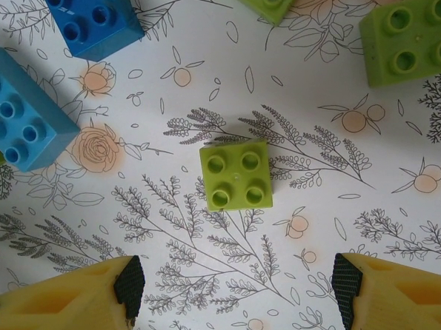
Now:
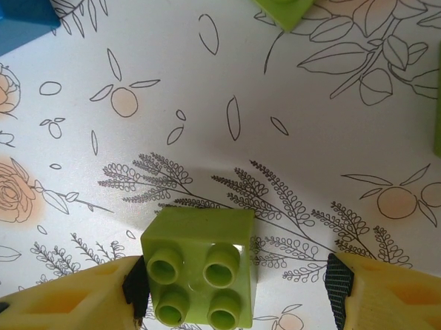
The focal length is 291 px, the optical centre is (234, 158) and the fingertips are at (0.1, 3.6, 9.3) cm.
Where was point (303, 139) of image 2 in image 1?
[292, 87]
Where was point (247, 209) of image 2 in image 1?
[262, 138]
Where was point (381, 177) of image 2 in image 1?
[341, 106]
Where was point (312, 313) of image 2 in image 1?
[313, 212]
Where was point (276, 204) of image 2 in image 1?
[280, 132]
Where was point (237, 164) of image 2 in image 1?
[253, 108]
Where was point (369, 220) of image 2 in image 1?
[339, 135]
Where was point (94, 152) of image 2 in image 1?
[161, 112]
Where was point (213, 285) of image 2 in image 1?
[247, 170]
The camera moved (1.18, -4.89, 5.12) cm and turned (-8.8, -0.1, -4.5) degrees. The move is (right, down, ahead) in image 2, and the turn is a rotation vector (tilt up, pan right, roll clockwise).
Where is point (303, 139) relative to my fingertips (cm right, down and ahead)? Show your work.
Same point in image 1: (292, 87)
Lens distortion: small
Corrected for the turn = (292, 87) rotated by (8.8, 0.1, 4.5) degrees = (303, 43)
Parallax in y = 43 − 139 = -96 px
Pixels from centre = 43 − 158 = -115 px
Depth = (focal length × move down − pixels from centre × move ahead) / parallax = (291 × (-4.89) − (-115) × 5.12) / (-96) = (-1422.99 − (-588.8)) / (-96) = -834.19 / (-96) = 8.7 cm
Right of the camera = (x − centre x) × depth / focal length = (303 − 234) × 8.7 / 291 = 2.1 cm
Down from the camera = (y − centre y) × depth / focal length = (139 − 158) × 8.7 / 291 = -0.6 cm
Offset = (right, down, depth) − fingertips = (2.1, -0.6, 8.7) − (0.1, 3.6, 9.3) = (2.0, -4.2, -0.6) cm
Between the fingers? no
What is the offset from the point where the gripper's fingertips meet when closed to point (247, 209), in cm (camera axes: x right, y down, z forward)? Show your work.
Same point in image 1: (262, 138)
Lens distortion: small
Corrected for the turn = (262, 138) rotated by (8.8, 0.1, 4.5) degrees = (266, 95)
Parallax in y = 95 − 209 = -114 px
Pixels from centre = 95 − 158 = -63 px
Depth = (focal length × move down − pixels from centre × move ahead) / parallax = (291 × (-4.89) − (-63) × 5.12) / (-114) = (-1422.99 − (-322.56)) / (-114) = -1100.43 / (-114) = 9.7 cm
Right of the camera = (x − centre x) × depth / focal length = (247 − 234) × 9.7 / 291 = 0.4 cm
Down from the camera = (y − centre y) × depth / focal length = (209 − 158) × 9.7 / 291 = 1.7 cm
Offset = (right, down, depth) − fingertips = (0.4, 1.7, 9.7) − (0.1, 3.6, 9.3) = (0.3, -1.9, 0.4) cm
Between the fingers? maybe
